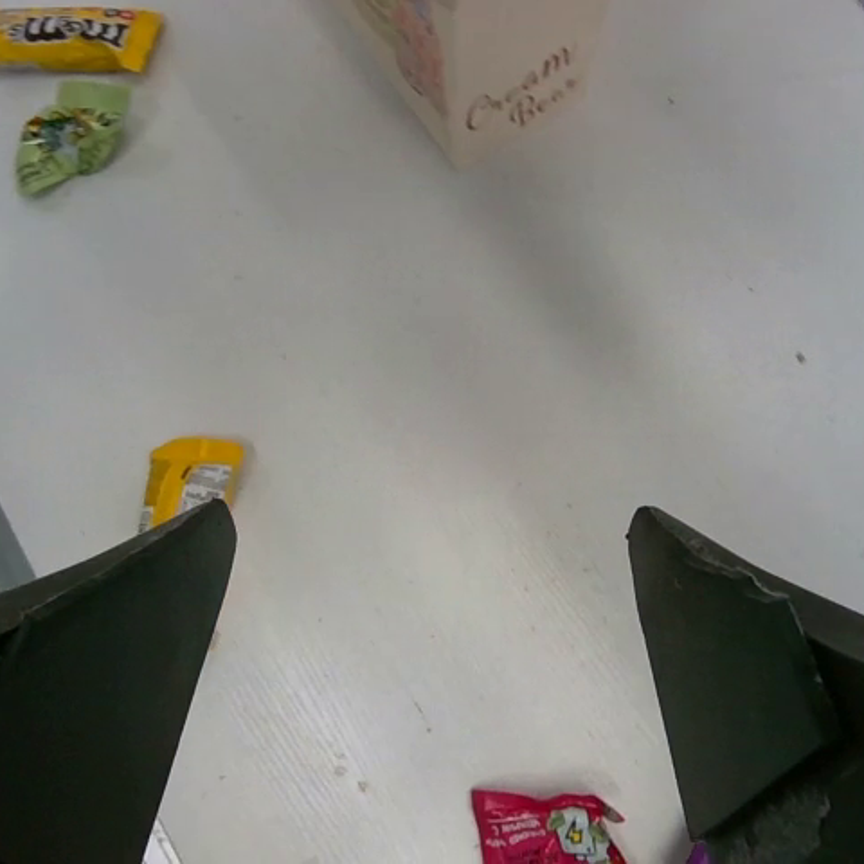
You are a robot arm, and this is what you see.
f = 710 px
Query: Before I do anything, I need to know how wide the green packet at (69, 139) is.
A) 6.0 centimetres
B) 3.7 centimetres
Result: A) 6.0 centimetres
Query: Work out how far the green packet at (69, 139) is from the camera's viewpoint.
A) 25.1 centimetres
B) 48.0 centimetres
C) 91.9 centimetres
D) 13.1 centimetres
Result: B) 48.0 centimetres
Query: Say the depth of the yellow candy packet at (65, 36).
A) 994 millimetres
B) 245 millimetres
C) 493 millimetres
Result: C) 493 millimetres
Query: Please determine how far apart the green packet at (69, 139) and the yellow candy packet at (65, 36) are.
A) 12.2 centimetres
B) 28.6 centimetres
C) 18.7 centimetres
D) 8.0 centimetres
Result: D) 8.0 centimetres
